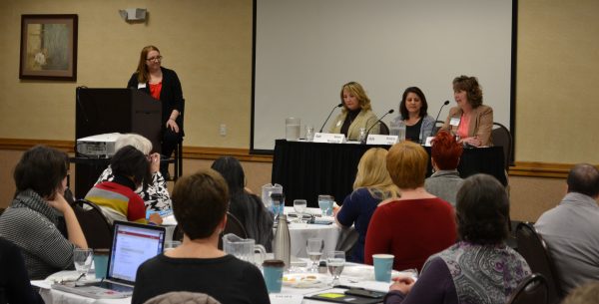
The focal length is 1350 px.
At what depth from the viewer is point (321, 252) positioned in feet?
19.4

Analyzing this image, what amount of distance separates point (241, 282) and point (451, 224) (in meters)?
2.61

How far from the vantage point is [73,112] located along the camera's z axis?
17.4 meters

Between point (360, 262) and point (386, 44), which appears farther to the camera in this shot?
point (386, 44)

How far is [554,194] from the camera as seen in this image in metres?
14.4

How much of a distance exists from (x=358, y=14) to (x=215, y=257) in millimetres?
11608

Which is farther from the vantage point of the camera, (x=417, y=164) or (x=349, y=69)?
(x=349, y=69)

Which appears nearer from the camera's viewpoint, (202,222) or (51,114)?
(202,222)

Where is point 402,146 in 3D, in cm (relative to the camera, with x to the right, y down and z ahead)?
(52, -3, 679)

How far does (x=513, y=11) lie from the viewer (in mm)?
14466

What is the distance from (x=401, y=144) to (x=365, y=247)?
65cm

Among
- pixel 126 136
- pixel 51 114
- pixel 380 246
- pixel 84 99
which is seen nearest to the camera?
pixel 380 246

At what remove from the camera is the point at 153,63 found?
43.9 feet

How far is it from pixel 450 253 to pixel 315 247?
1449mm

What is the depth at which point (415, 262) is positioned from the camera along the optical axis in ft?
21.0

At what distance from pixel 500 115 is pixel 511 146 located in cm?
57

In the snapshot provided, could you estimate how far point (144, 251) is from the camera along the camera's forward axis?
5.29m

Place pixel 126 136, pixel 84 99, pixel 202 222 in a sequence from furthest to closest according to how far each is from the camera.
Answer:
1. pixel 84 99
2. pixel 126 136
3. pixel 202 222

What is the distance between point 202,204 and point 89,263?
5.55ft

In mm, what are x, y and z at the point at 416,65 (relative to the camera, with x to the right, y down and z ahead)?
(1314, -973, 15127)

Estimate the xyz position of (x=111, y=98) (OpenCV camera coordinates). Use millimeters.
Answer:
(-1693, -485, 12151)

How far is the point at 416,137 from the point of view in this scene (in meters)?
13.0

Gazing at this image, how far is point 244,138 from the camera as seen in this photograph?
16273 mm
